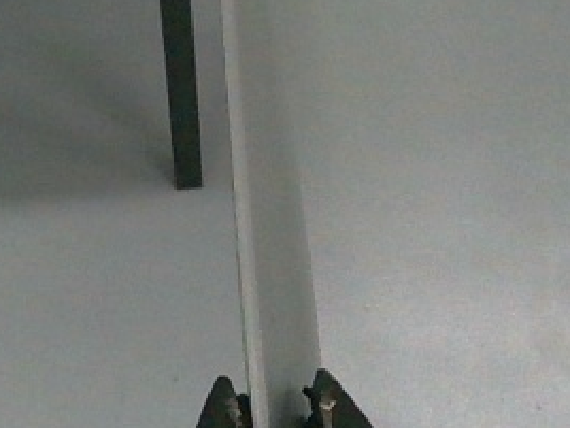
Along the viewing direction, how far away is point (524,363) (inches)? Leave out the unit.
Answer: 4.4
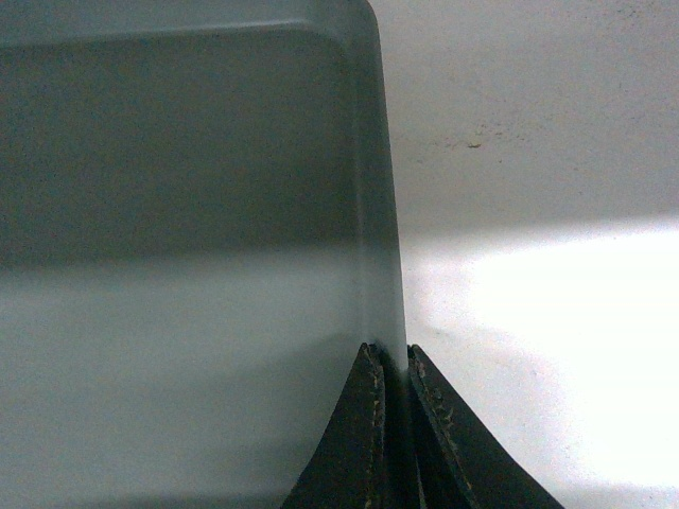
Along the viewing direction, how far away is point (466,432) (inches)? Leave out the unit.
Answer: 2.8
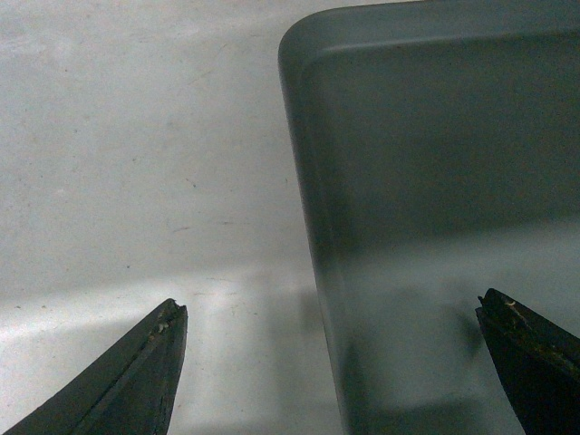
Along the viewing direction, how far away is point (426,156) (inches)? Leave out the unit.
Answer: 5.9
